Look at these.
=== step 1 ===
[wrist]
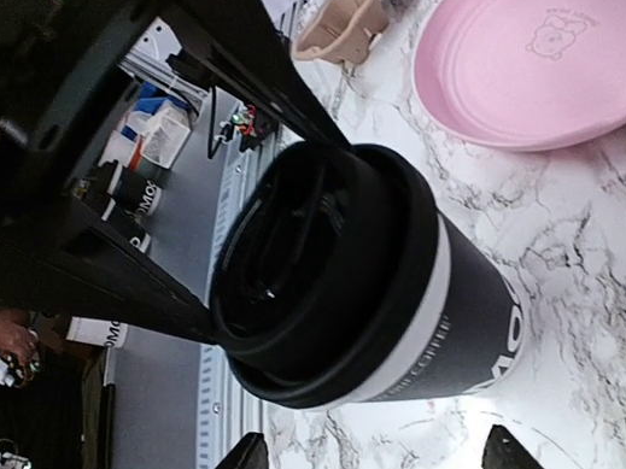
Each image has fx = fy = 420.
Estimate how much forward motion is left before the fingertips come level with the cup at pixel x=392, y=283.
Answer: 0.024 meters more.
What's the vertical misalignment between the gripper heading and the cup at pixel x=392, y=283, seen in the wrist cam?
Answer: You need 0.035 meters up.
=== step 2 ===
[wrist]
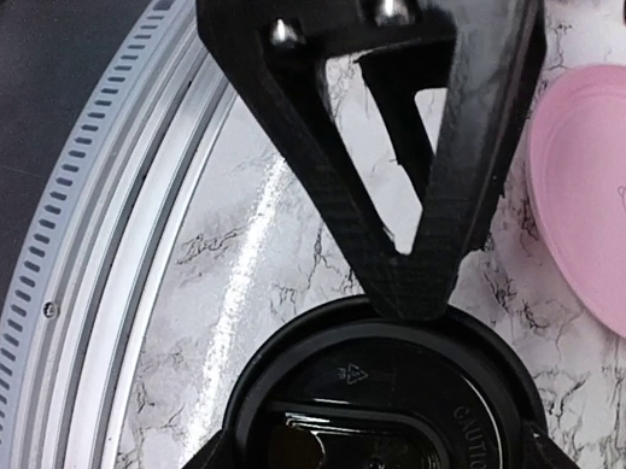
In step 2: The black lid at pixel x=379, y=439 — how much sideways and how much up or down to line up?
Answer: I'd say 0.001 meters right and 0.008 meters up.
